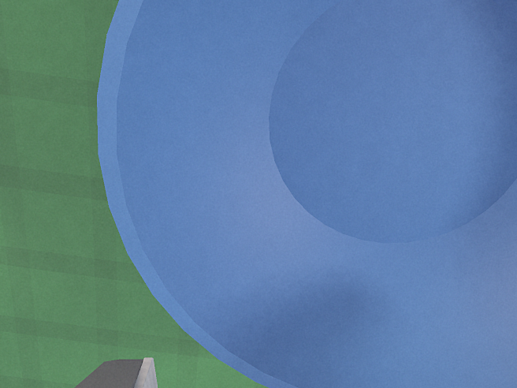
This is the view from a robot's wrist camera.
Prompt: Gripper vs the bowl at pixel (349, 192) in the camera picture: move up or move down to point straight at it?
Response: Up

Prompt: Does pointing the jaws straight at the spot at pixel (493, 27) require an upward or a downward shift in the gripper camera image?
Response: Up

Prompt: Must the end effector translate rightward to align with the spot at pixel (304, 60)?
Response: No

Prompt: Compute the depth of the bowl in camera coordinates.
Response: 11.1 cm

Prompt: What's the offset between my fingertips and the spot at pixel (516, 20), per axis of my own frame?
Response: Right 2.8 cm, up 5.0 cm, forward 4.0 cm

